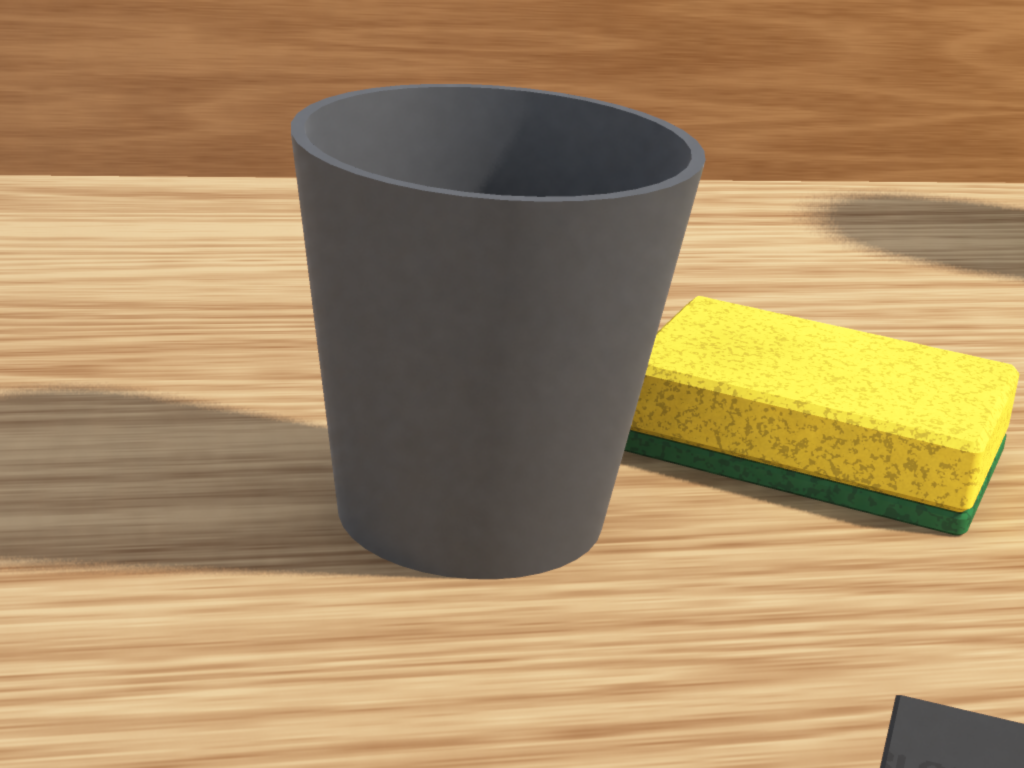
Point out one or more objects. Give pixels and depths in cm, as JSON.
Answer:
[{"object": "cup", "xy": [485, 311], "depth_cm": 35.7}]

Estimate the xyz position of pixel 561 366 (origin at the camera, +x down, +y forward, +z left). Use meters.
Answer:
(-0.004, 0.368, -0.010)

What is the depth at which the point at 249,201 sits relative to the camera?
627 mm

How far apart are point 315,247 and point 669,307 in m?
0.208

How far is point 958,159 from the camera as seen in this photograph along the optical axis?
1014 mm

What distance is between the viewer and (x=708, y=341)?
46.9 centimetres

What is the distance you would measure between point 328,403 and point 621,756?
11.0 centimetres

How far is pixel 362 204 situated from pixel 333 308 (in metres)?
0.031

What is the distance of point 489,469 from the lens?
1.241 feet

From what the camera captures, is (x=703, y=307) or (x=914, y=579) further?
(x=703, y=307)

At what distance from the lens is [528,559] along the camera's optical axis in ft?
1.294

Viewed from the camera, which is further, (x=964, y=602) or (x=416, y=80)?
(x=416, y=80)

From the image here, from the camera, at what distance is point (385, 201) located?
35.1cm

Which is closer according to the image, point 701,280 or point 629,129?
point 629,129

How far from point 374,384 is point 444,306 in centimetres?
2.9

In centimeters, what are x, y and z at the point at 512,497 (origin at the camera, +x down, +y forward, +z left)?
(2.5, 38.3, 0.0)

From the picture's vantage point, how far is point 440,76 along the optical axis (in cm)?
92.6

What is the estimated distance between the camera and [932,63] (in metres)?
0.985
